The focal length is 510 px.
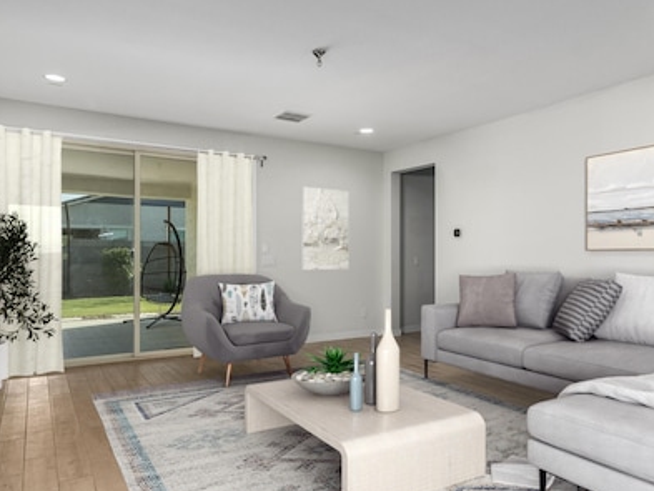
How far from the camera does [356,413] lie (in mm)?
2364

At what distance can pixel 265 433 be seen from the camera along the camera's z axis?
301 cm

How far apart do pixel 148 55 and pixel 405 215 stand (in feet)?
13.6

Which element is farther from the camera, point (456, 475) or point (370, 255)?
point (370, 255)

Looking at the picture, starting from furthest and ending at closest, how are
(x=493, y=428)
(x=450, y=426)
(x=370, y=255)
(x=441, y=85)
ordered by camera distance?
(x=370, y=255) > (x=441, y=85) > (x=493, y=428) > (x=450, y=426)

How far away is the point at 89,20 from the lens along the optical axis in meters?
3.01

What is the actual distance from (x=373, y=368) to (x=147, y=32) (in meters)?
2.41

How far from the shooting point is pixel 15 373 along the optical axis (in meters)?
4.47

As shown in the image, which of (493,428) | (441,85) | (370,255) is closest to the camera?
(493,428)

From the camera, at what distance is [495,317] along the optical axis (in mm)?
4085

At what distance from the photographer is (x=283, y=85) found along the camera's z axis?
13.6ft

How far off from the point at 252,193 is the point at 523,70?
3.10 m

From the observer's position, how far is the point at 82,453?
110 inches

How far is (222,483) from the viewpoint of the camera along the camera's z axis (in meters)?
2.39

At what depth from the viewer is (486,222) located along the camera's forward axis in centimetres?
520

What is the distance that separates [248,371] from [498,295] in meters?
2.29

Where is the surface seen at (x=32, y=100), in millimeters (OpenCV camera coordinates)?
(-2606, -1278, 4642)

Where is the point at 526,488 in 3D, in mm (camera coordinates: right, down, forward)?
(903, 1098, 2268)

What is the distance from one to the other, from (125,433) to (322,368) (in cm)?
131

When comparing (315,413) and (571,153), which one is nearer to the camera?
(315,413)

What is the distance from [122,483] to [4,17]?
263cm

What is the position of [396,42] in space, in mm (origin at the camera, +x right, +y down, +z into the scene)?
(450, -1293, 3290)

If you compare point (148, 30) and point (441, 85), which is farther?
point (441, 85)
